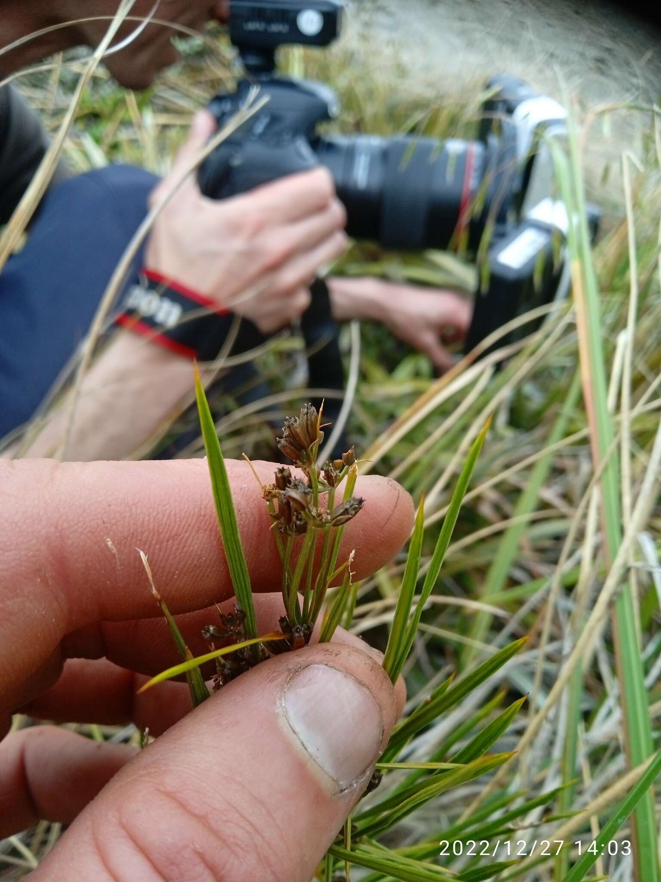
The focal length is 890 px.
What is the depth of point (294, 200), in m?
0.54
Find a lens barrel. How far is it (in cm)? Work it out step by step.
Pixel: (415, 188)
Edge pixels: (320, 161), (505, 198)
Apparent size = √((505 − 320)² + (198 − 161)²) = 189 px
Physical size ≈ 12.0 cm
Distance from the camera = focal length × physical size / apparent size = 890 × 12.0 / 189 = 56.5 cm
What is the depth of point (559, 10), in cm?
32.9
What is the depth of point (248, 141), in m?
0.54
